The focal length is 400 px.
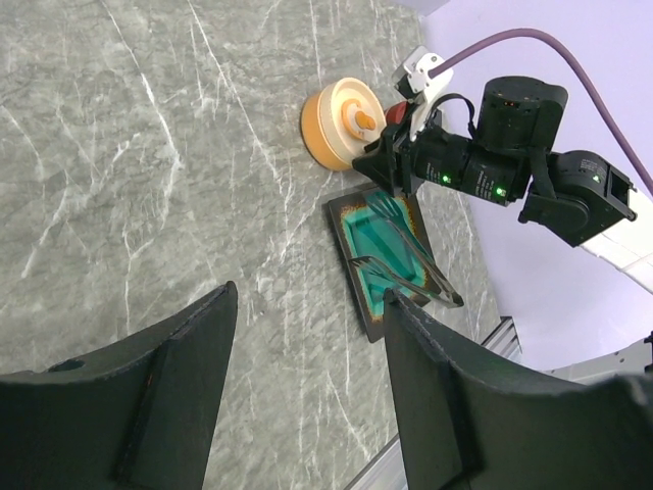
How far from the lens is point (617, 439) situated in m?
0.036

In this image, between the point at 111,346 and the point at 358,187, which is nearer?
the point at 111,346

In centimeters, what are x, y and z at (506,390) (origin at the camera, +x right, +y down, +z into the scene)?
(2.5, 2.0, 5.5)

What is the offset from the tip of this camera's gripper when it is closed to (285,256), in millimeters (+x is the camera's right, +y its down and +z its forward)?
(-44, -6, 351)

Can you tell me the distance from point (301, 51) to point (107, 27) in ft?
0.877

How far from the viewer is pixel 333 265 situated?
55.5 cm

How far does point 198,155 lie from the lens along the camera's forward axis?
0.438m

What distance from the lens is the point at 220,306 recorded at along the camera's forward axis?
12.6cm

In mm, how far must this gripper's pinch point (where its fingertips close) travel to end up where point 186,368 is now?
60

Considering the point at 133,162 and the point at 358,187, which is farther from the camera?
the point at 358,187

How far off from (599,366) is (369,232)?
0.352 meters

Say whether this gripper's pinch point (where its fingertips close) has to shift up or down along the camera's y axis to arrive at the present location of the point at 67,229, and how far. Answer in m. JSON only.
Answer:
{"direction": "up", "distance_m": 0.034}

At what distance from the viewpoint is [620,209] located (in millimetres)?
354

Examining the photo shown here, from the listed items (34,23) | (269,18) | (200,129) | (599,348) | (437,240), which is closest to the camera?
(34,23)

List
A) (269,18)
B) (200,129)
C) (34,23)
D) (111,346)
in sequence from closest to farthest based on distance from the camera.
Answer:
(111,346) < (34,23) < (200,129) < (269,18)

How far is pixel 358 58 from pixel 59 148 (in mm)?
492

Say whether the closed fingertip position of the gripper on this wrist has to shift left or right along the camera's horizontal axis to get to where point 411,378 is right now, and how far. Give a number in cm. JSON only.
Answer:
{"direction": "right", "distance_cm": 2.8}

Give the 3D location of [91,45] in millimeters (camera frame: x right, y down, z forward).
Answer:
(-224, -193, 378)

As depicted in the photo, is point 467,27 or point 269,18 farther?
point 467,27

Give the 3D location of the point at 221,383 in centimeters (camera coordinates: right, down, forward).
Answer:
(-3.4, 4.4, 13.0)

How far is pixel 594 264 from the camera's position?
79.1cm

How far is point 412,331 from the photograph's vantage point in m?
0.103

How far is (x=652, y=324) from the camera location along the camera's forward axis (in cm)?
71.5

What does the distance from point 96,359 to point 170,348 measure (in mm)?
15

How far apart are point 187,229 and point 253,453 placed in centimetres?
25.2

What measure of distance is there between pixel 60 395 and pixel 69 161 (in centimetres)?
36.8

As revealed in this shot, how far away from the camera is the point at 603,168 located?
1.242ft
